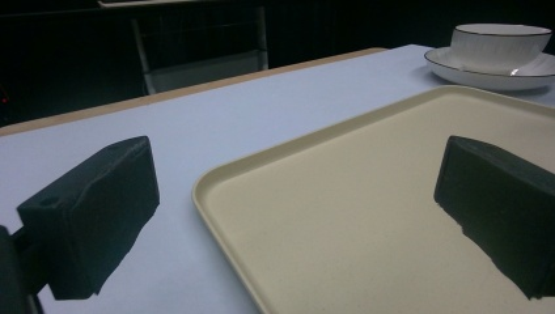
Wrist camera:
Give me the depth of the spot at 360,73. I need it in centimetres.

48.8 cm.

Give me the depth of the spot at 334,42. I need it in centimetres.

196.8 cm.

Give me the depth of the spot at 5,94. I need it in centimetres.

142.8 cm.

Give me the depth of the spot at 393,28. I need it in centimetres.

129.7 cm.

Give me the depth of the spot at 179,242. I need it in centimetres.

18.5 cm.

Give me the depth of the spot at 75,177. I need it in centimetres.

6.5 cm.

